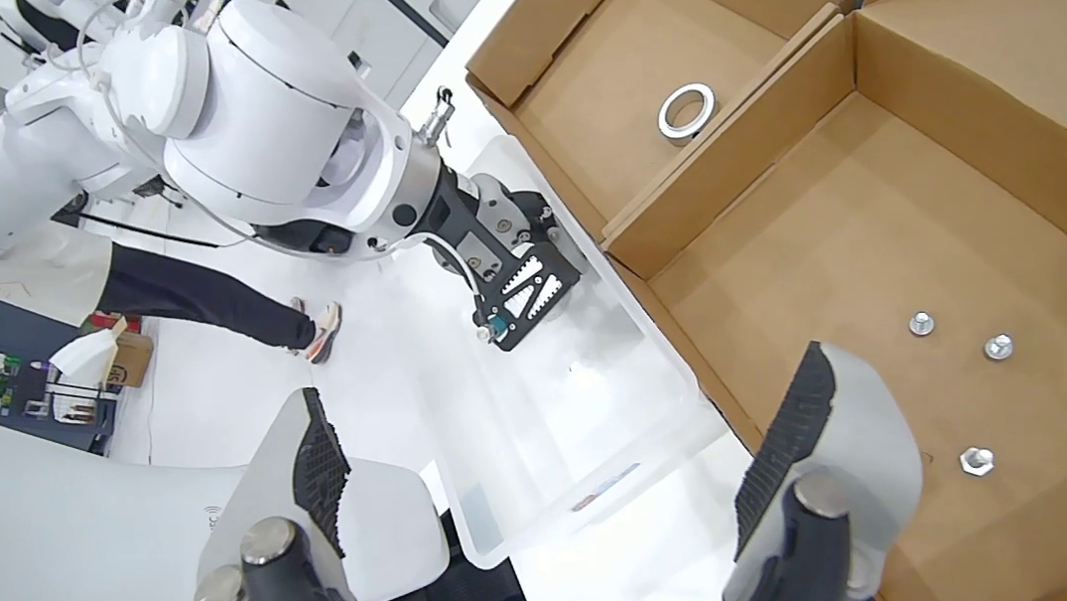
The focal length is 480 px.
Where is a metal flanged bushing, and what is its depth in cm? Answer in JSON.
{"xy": [694, 93], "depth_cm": 39.9}
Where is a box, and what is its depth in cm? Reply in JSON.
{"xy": [133, 356], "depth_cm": 362.0}
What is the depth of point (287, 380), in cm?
232.8
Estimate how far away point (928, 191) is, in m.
0.289
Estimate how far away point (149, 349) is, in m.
3.767
